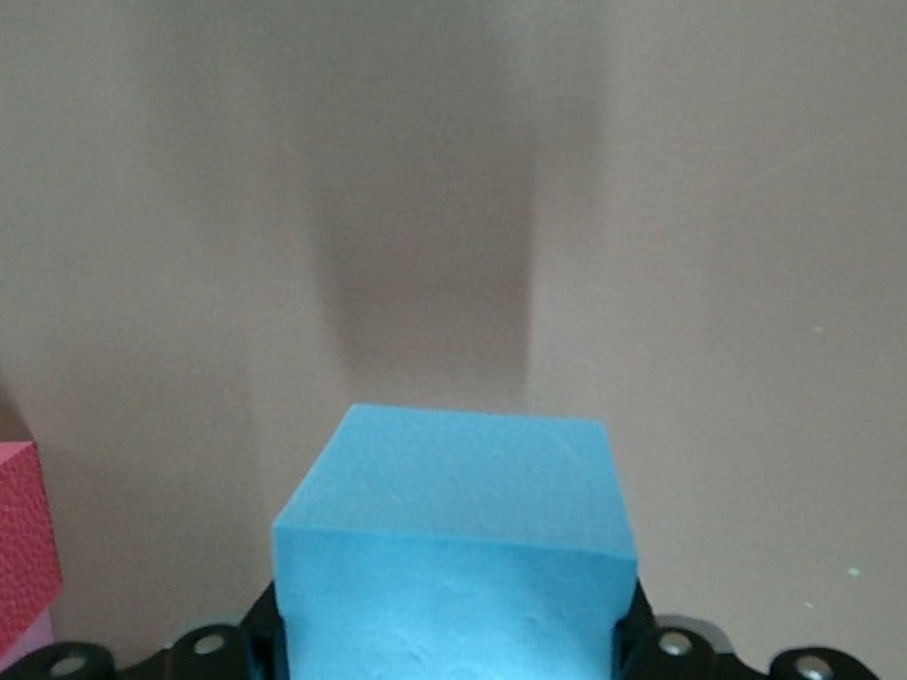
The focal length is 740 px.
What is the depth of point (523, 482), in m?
0.136
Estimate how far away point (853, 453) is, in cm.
27.2
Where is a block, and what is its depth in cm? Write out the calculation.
Pixel: (457, 554)
Opposite edges: (277, 588), (633, 588)
Span in pixels = 633 - 277 = 356 px
Physical span ≈ 5.8 cm
Distance from the camera = focal length · physical span / span in pixels = 740 · 5.8 / 356 = 12.1 cm
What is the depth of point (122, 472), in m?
0.261
